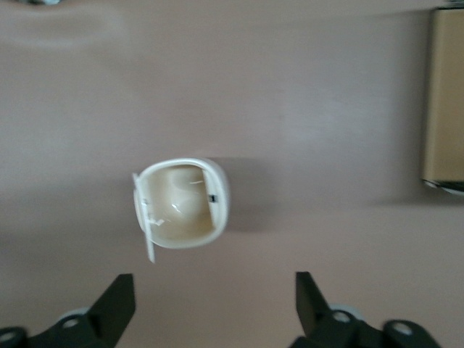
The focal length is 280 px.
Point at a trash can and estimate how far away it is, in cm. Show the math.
Position in the image: (185, 204)
Edge pixels: (171, 159), (195, 247)
Span in pixels = sqrt((195 - 171)^2 + (247 - 159)^2) = 91 px
Physical span ≈ 13.3 cm
Depth = focal length * physical span / span in pixels = 280 * 13.3 / 91 = 40.9 cm
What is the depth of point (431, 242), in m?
0.528
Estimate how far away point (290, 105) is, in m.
0.518
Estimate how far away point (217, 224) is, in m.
0.411
